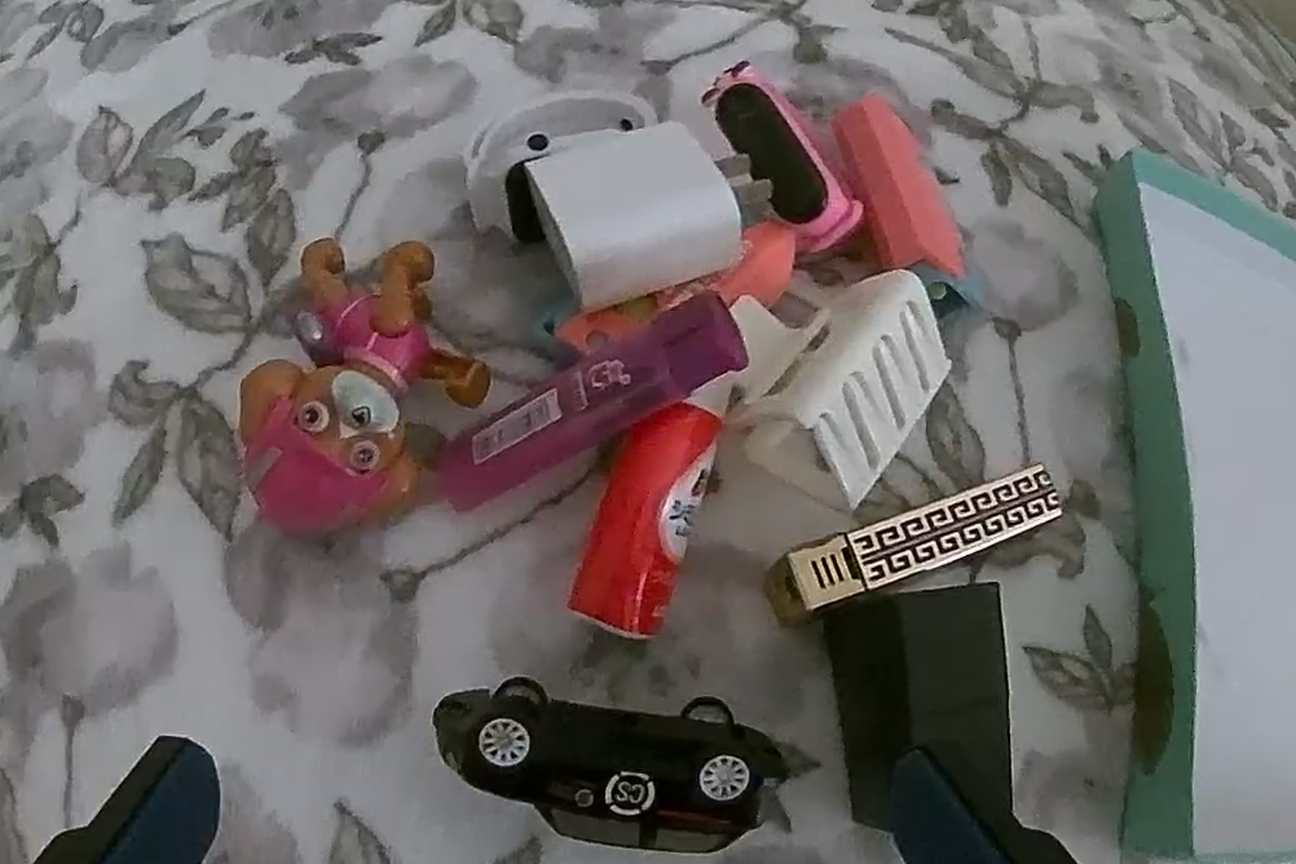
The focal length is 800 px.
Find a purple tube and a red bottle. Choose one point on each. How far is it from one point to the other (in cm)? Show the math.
Purple tube: at (594, 413), depth ~ 17.0 cm
Red bottle: at (646, 523), depth ~ 16.9 cm
Gap in the image plane ~ 2.6 cm
Depth gap = 17.0 - 16.9 = 0.1 cm
Distance = sqrt(gap in the image plane**2 + depth gap**2) = sqrt(2.6**2 + 0.1**2) = 2.6 cm
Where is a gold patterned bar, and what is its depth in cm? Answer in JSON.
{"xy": [924, 542], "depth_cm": 17.3}
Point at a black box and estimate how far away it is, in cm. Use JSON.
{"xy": [924, 697], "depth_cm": 14.2}
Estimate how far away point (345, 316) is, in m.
0.19
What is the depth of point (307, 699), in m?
0.18
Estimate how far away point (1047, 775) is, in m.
0.17
